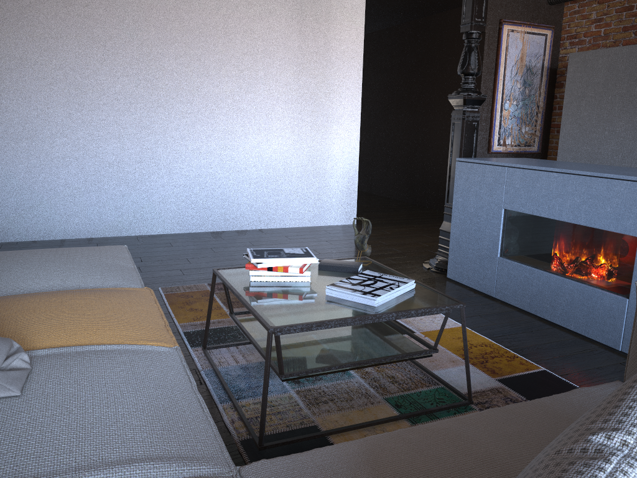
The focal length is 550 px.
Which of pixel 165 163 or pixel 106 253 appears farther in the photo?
pixel 165 163

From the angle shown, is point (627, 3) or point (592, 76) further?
point (627, 3)

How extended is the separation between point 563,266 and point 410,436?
2075 mm

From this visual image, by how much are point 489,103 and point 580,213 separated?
150 inches

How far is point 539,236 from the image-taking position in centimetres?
308

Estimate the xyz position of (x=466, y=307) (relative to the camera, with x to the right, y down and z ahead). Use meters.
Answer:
(0.88, 0.38, 3.27)

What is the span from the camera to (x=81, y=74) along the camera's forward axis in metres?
4.58

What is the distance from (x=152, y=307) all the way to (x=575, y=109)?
5002 mm

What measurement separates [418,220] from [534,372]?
12.9ft

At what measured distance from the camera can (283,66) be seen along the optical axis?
524cm

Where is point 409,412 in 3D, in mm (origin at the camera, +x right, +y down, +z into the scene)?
(323, 608, 1971)

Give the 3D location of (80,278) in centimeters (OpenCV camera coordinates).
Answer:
(-100, 15, 232)

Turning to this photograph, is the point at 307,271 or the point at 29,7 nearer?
the point at 307,271

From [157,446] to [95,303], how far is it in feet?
3.08

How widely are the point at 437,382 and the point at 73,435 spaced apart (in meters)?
1.54

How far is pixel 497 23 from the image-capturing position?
241 inches

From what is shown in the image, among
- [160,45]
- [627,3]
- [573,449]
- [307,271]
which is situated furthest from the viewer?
[627,3]

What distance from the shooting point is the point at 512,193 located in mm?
3228

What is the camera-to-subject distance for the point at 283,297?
203 centimetres

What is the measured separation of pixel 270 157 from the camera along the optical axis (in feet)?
17.6

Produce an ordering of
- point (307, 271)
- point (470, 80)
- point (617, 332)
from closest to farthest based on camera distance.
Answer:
point (307, 271) < point (617, 332) < point (470, 80)

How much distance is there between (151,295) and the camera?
2.18 m

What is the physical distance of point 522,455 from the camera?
3.62 feet
